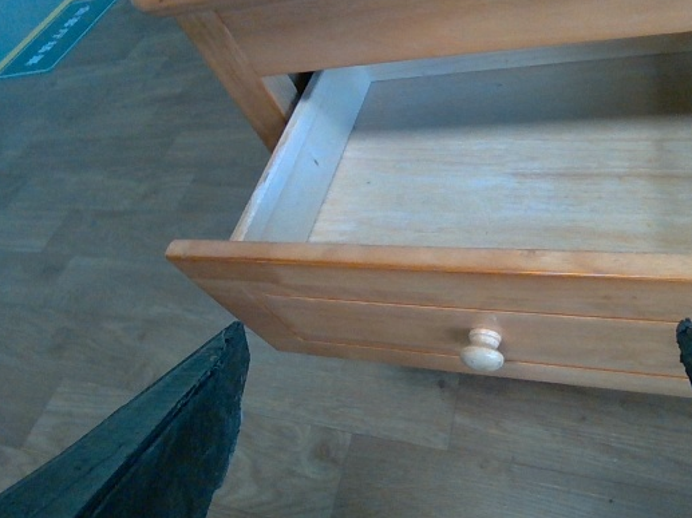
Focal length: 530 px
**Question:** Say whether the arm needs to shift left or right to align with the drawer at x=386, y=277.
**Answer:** left

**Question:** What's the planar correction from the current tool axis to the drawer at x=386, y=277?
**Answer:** Left by 2.2 centimeters / down by 9.5 centimeters.

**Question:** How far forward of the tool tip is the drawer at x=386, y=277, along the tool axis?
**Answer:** About 14.6 centimeters.

